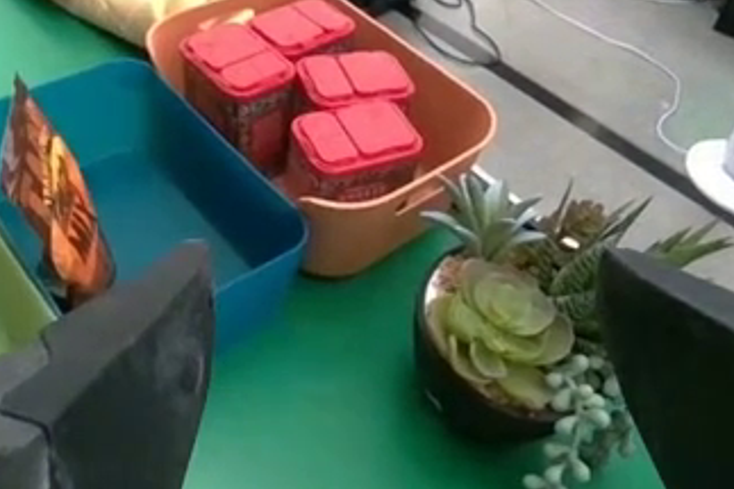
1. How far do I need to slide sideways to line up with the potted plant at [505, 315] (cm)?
right 6.3 cm
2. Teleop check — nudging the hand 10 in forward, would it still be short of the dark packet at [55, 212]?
no
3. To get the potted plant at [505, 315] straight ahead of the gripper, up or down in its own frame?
down
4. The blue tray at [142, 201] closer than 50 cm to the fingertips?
yes
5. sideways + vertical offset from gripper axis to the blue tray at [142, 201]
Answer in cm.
left 13.5 cm and down 13.8 cm
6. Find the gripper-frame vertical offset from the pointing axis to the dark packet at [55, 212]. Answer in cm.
down 9.3 cm
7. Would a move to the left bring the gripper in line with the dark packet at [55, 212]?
yes
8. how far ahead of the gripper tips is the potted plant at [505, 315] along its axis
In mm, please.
about 191 mm
